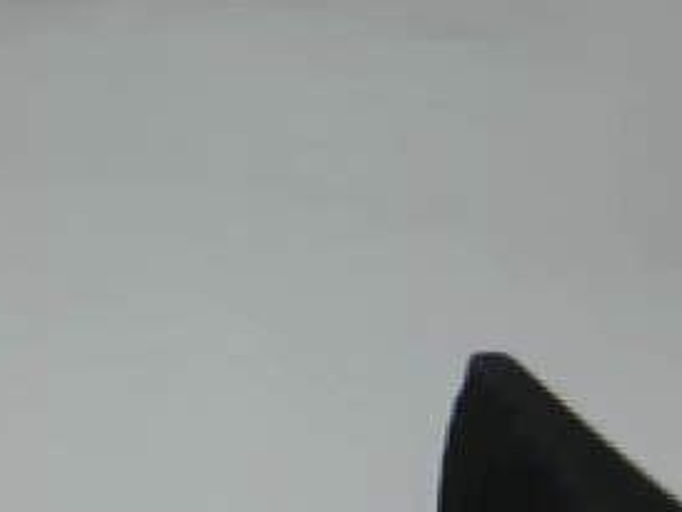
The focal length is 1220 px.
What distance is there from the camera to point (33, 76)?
1.336 ft

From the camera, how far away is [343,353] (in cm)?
36.8

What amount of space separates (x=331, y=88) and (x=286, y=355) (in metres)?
0.113

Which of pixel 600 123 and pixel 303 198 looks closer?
pixel 303 198

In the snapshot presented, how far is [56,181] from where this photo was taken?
383 millimetres

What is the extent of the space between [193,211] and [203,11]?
0.306 ft

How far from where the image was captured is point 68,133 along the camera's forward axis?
15.59 inches

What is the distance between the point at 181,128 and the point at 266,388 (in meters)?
0.102

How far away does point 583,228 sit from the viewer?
41.8cm

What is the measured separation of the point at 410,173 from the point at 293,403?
10.1 cm

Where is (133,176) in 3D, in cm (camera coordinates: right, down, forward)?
(-6.7, -2.6, 39.1)

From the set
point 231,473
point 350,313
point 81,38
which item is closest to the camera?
point 231,473

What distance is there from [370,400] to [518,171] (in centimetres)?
11.1

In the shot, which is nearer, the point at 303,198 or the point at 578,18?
the point at 303,198

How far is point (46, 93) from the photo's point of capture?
404 mm

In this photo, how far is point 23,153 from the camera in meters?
0.387

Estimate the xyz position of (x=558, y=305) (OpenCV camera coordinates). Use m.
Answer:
(0.068, 0.016, 0.397)

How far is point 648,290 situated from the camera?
0.408 m

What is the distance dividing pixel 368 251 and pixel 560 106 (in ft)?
0.344

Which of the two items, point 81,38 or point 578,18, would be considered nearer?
point 81,38

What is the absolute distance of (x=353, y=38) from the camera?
1.480 ft

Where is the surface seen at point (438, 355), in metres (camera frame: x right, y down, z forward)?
(0.029, 0.030, 0.375)

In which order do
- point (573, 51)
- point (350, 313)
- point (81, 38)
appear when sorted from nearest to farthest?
point (350, 313)
point (81, 38)
point (573, 51)
